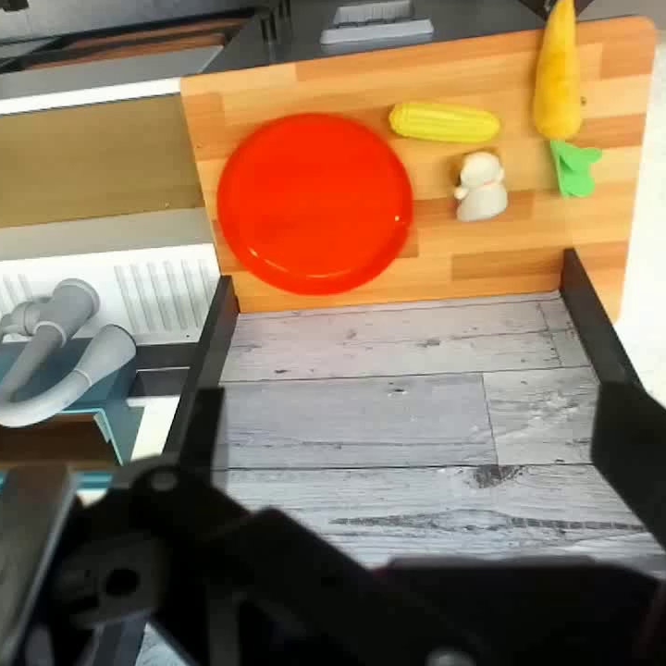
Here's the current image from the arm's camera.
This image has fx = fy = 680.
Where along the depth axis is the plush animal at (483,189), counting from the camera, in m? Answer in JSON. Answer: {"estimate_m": 0.596}
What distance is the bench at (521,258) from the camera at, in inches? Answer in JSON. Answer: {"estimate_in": 25.6}
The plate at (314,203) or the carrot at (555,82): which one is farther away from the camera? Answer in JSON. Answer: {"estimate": "plate"}
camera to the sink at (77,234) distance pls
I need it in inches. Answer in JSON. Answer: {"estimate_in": 29.4}
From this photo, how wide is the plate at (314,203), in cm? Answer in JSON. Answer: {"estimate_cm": 18.4}
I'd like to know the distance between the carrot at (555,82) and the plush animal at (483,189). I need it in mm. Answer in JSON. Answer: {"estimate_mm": 101}
